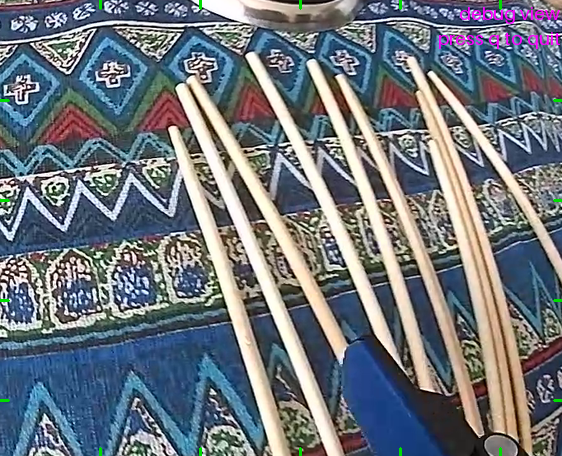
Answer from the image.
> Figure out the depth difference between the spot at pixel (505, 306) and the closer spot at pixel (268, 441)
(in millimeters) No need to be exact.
48 millimeters
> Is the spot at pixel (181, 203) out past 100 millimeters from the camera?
yes
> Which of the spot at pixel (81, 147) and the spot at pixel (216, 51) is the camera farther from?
the spot at pixel (216, 51)
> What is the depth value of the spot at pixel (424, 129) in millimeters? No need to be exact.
229 millimeters
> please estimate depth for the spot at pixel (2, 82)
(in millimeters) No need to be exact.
174 millimeters
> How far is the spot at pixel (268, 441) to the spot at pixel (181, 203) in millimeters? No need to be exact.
84 millimeters
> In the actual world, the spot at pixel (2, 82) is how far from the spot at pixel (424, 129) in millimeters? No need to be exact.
187 millimeters
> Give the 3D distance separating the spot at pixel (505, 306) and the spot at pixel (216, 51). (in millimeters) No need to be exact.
162 millimeters
